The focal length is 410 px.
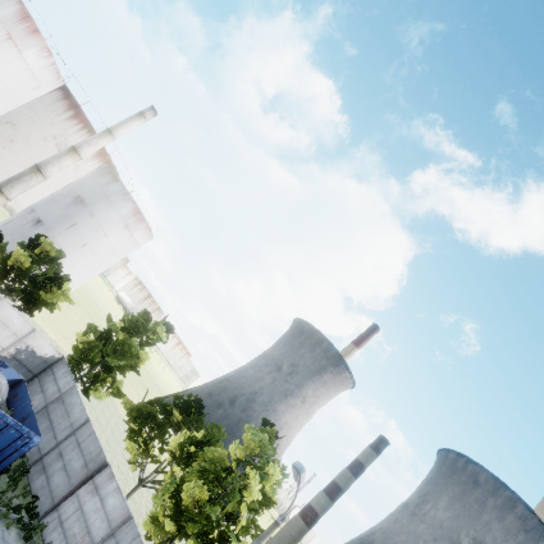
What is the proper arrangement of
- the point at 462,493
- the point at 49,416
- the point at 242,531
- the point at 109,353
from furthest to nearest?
the point at 462,493 > the point at 109,353 > the point at 49,416 > the point at 242,531

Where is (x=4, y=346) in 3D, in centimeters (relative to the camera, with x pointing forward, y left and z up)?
(2244, 1522, -413)

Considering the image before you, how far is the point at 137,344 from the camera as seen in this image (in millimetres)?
29064

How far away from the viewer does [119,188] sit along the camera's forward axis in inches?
2154

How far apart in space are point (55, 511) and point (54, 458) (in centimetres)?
257

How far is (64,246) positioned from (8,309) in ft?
110

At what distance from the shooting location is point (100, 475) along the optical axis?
63.7 feet

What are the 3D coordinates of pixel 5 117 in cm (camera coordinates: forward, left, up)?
(7322, 5058, 2939)

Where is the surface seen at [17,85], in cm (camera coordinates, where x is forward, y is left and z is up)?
(4136, 2739, 2005)

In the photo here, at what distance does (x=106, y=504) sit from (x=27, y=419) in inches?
217

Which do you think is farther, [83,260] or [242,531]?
[83,260]

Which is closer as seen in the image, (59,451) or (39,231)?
(59,451)

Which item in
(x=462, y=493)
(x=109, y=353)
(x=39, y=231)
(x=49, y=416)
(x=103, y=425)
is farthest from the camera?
(x=462, y=493)

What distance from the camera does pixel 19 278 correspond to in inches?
923

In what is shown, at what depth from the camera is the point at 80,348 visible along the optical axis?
25.8m

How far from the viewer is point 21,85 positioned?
41.7 m

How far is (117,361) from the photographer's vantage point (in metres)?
26.8

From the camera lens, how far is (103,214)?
2117 inches

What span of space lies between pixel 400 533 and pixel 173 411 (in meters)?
75.1

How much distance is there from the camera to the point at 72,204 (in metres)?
52.9

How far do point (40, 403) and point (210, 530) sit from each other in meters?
12.4

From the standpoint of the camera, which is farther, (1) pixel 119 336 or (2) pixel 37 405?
(1) pixel 119 336

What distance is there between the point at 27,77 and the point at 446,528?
9618 cm
